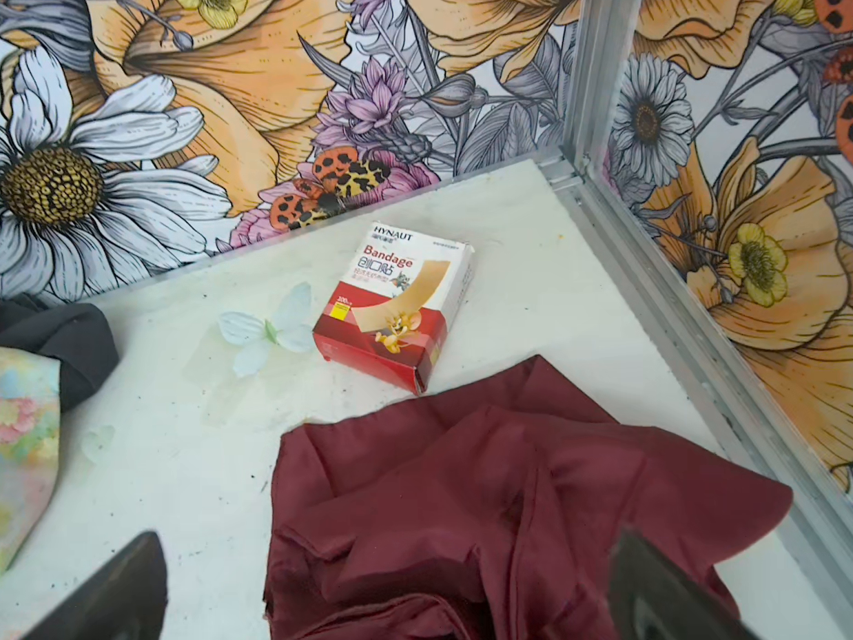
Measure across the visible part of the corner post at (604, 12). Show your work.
Physical size ≈ 5.1 cm
Edge pixels: (582, 8), (637, 19)
Apparent size = sqrt((637 - 582)^2 + (19 - 8)^2) = 56 px
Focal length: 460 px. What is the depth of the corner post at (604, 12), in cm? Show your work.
Depth = focal length * physical size / apparent size = 460 * 5.1 / 56 = 41.9 cm
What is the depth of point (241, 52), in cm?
41.4
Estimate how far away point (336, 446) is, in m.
0.389
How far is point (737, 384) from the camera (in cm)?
40.6
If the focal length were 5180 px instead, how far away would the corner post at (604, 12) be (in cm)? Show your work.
Depth = focal length * physical size / apparent size = 5180 * 5.1 / 56 = 471.7 cm
